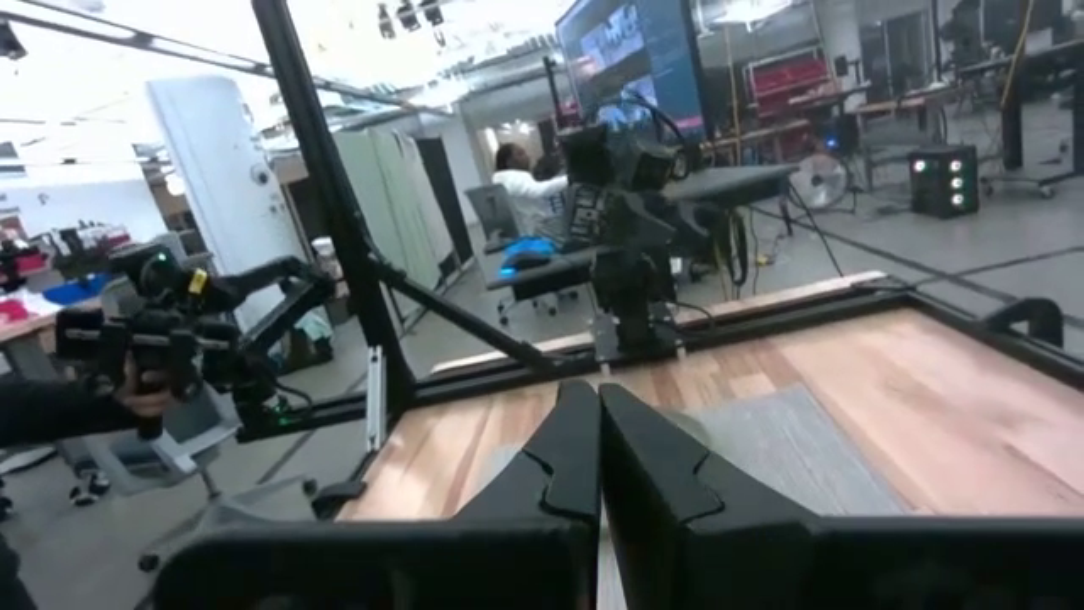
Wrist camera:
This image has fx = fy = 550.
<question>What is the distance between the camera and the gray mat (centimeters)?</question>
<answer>51.7</answer>
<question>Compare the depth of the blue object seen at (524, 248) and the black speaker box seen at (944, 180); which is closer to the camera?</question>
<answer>blue object</answer>
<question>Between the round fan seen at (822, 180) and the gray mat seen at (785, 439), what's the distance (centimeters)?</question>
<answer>465.6</answer>
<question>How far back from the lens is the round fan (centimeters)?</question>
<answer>451.5</answer>
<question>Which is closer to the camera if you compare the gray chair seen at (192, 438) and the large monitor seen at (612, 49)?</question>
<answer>large monitor</answer>
